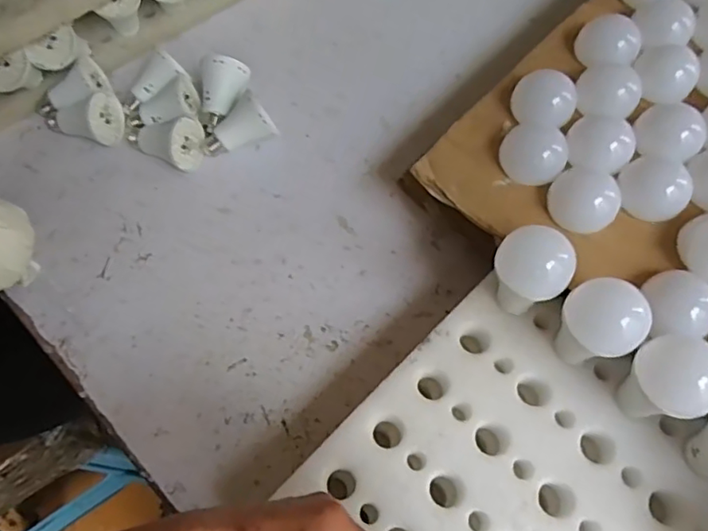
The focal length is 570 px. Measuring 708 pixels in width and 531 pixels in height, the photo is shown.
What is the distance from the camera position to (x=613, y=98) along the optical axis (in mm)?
615

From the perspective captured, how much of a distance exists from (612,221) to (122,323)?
0.535m

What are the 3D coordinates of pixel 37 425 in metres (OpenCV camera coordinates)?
(-0.436, 0.221, 0.765)

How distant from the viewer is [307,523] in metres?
0.325

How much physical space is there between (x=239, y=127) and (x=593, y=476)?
54.5 cm

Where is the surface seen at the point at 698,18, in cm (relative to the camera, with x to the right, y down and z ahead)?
(38.9, -28.0, 67.0)

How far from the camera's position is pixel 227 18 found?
2.708 ft

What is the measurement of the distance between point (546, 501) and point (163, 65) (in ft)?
2.157

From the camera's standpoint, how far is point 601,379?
0.551 m

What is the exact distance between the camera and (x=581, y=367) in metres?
0.550

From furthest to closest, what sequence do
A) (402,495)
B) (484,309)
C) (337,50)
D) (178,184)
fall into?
(337,50)
(178,184)
(484,309)
(402,495)

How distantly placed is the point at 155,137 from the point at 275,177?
16.0 centimetres

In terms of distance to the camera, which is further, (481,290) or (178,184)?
(178,184)

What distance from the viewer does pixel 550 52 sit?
657mm

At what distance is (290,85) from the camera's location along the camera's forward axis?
0.768 m

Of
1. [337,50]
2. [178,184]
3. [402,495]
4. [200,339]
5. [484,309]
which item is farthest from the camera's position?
[337,50]

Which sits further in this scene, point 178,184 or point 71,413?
point 71,413

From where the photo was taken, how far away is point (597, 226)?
0.574m

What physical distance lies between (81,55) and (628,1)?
2.216ft

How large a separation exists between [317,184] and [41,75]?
0.405 metres

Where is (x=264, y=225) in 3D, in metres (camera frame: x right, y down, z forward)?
(-0.110, -0.049, 0.688)

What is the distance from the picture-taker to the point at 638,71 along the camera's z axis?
0.641 meters

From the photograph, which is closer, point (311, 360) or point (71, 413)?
point (311, 360)
